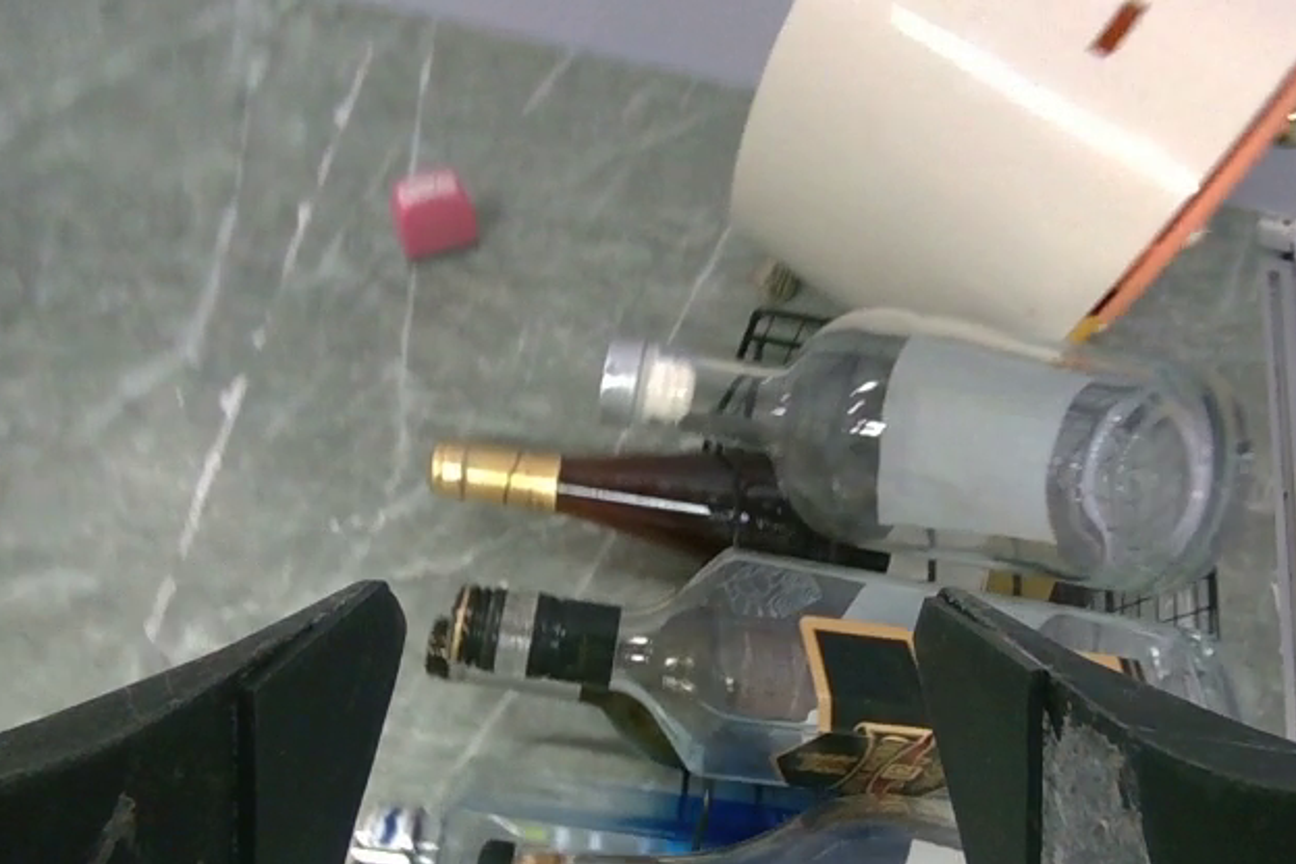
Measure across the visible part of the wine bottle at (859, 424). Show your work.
Real size ≈ 23.2 cm
Edge pixels: (603, 380), (1238, 491)
Apparent size = sqrt((1238 - 603)^2 + (491 - 380)^2) = 645 px
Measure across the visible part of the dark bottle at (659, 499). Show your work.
Real size ≈ 4.3 cm
Edge pixels: (657, 542), (663, 453)
Apparent size = sqrt((663 - 657)^2 + (542 - 453)^2) = 89 px
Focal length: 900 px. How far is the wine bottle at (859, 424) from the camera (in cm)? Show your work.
Depth = focal length * real size / apparent size = 900 * 23.2 / 645 = 32.4 cm
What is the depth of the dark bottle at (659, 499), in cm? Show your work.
Depth = focal length * real size / apparent size = 900 * 4.3 / 89 = 43.5 cm
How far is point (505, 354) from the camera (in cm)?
50.8
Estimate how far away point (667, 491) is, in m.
0.431
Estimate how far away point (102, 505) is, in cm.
45.3
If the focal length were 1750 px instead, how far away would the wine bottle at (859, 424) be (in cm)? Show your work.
Depth = focal length * real size / apparent size = 1750 * 23.2 / 645 = 62.9 cm
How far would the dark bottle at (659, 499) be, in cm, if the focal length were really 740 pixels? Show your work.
Depth = focal length * real size / apparent size = 740 * 4.3 / 89 = 35.8 cm
